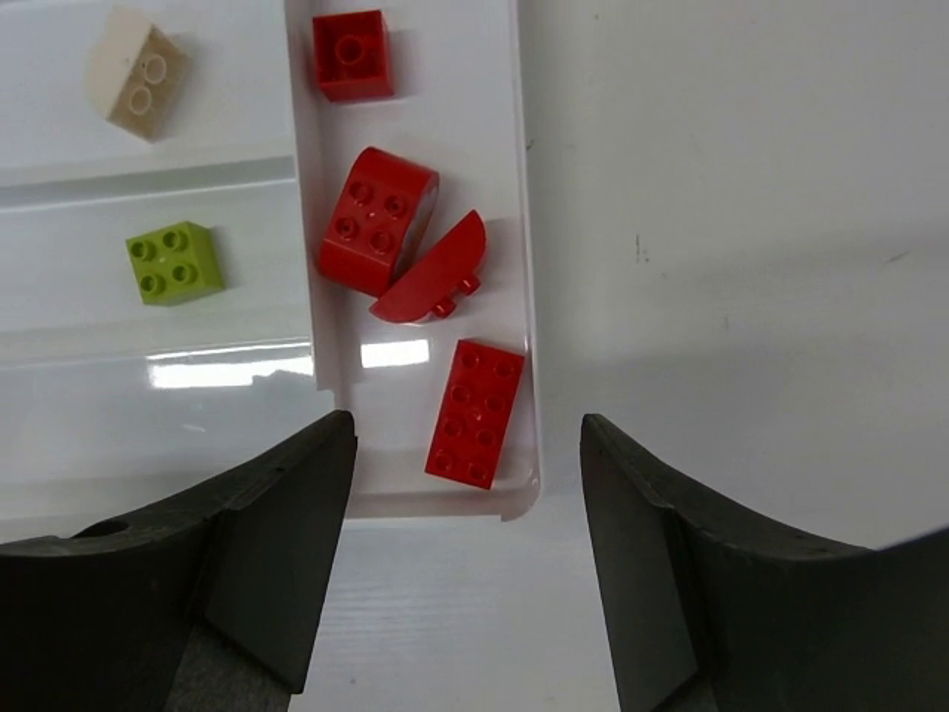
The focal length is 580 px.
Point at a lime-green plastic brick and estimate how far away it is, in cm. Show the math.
Pixel: (172, 258)
Edges: (135, 276), (214, 252)
Size in pixels = √((214 − 135)² + (276 − 252)²) = 83 px
Physical size ≈ 3.6 cm
Distance from the camera = focal length × physical size / size in pixels = 580 × 3.6 / 83 = 25.2 cm
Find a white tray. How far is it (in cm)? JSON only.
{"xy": [129, 401], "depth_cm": 29.0}
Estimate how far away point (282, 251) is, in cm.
28.4
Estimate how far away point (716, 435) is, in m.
0.279
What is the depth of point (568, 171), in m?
0.278
